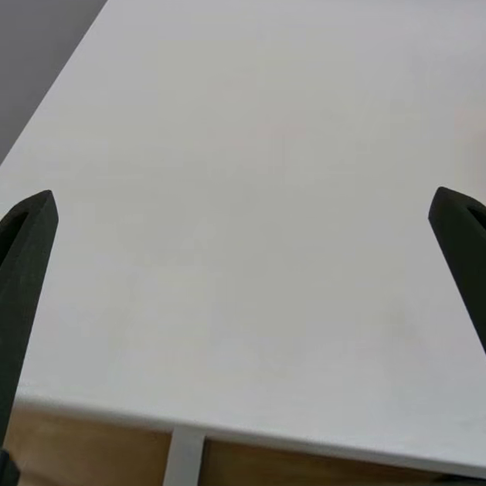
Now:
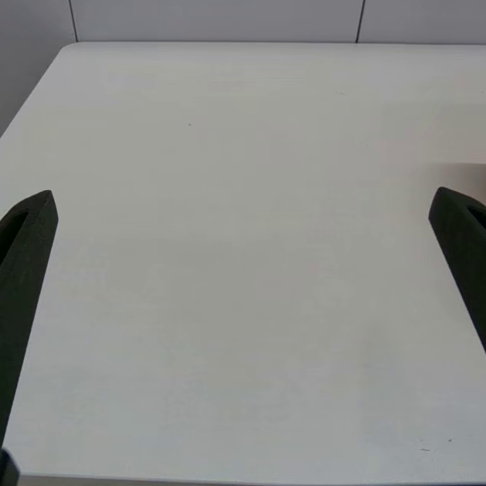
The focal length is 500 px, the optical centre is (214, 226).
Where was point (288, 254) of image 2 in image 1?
[341, 215]
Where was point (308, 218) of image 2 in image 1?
[365, 179]
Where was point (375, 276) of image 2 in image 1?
[429, 246]
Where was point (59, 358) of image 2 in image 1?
[110, 301]
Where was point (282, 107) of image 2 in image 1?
[347, 56]
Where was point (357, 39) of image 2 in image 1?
out of view
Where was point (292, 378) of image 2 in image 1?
[335, 342]
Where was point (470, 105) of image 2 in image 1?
out of view
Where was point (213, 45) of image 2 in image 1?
out of view
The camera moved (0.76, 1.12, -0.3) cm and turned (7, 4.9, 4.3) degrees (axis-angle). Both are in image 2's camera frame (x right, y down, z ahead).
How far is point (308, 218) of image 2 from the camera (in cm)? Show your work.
Same point in image 1: (365, 179)
Lens distortion: small
Corrected for the turn = (365, 179) rotated by (-7, -4.9, -4.3) degrees = (317, 231)
Disparity in y = 231 - 218 = 13 px
Pixels from centre = 231 - 226 = 5 px
Depth = (focal length * move down - pixels from centre * move ahead) / disparity = (500 * 1.12 - 5 * (-0.3)) / 13 = (560 - (-1.5)) / 13 = 561.5 / 13 = 43.2 cm
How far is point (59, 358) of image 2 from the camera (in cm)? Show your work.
Same point in image 1: (110, 301)
Lens distortion: small
Corrected for the turn = (110, 301) rotated by (-7, -4.9, -4.3) degrees = (70, 377)
Disparity in y = 377 - 358 = 19 px
Pixels from centre = 377 - 226 = 151 px
Depth = (focal length * move down - pixels from centre * move ahead) / disparity = (500 * 1.12 - 151 * (-0.3)) / 19 = (560 - (-45.3)) / 19 = 605.3 / 19 = 31.9 cm
